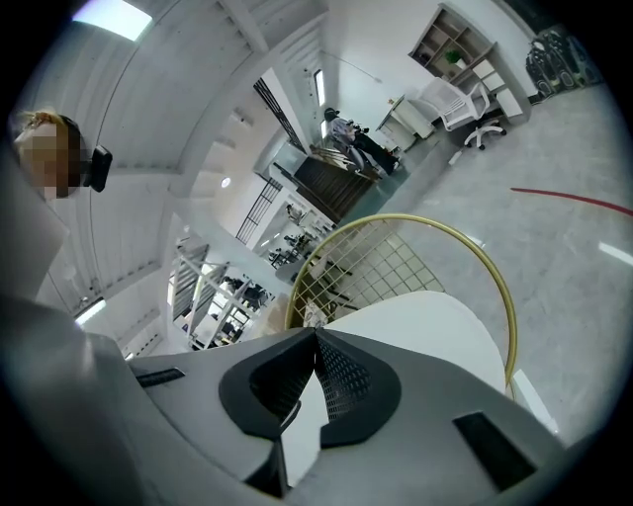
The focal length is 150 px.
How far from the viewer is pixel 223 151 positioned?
17.446 feet

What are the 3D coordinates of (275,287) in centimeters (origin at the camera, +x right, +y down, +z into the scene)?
(-53.5, 44.4, 187.5)

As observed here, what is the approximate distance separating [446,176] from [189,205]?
326.1 centimetres

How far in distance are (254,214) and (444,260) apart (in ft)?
24.22

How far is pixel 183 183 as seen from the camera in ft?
5.09

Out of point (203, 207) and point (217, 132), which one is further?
point (203, 207)

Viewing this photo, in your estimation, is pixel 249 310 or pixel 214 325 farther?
pixel 214 325

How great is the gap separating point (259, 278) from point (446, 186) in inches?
93.28

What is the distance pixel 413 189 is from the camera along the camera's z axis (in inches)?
56.47

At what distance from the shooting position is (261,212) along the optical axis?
6.80 metres

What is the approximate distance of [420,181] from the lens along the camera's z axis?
54.81 inches

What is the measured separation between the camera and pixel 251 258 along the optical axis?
186.7 cm

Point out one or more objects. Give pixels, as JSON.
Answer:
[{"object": "cushion", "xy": [420, 326]}]

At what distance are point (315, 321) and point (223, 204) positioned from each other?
25.214 ft

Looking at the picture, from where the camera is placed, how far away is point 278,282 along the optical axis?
189.0 cm

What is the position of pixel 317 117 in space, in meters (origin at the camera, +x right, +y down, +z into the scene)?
(0.036, -3.986, 3.495)

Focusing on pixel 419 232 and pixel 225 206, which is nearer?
pixel 419 232

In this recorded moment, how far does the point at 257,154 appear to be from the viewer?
18.770 feet
